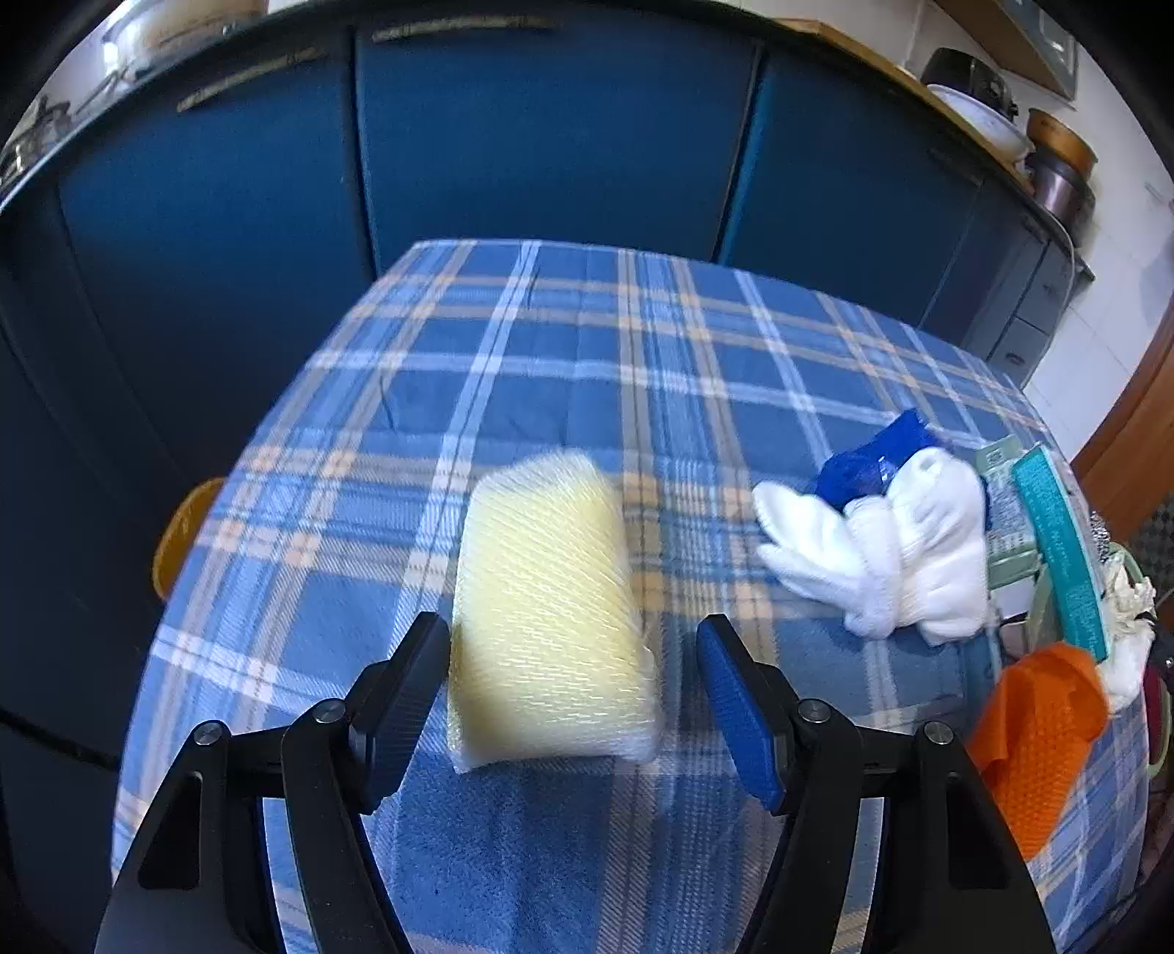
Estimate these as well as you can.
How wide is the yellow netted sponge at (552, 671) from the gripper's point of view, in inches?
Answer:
About 1.8 in
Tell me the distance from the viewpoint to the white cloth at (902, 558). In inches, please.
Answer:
About 4.3 in
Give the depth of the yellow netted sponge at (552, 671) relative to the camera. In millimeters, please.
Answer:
About 98 mm
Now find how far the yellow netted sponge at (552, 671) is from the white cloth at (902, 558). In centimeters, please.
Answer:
About 10.7 cm
